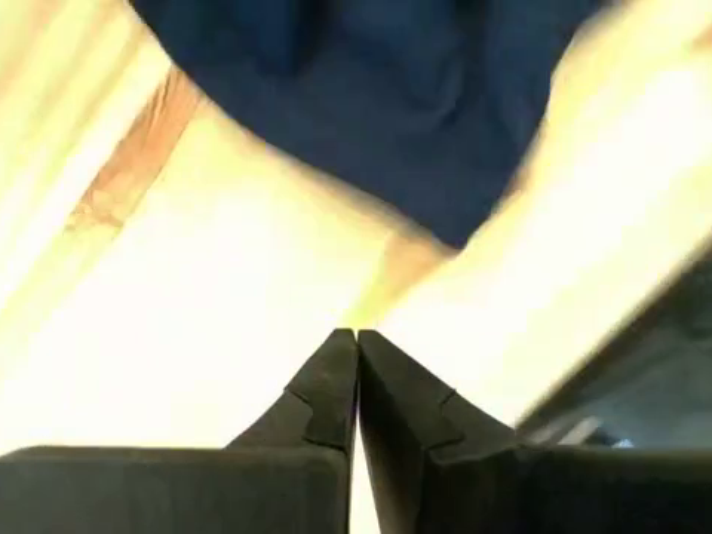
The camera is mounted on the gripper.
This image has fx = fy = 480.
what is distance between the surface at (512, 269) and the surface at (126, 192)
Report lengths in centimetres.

15.3

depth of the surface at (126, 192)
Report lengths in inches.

5.6

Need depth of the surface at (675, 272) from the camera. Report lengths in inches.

9.5

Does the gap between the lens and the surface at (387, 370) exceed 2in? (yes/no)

yes

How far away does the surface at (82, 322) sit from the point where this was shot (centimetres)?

15.7

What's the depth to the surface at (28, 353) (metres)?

0.156

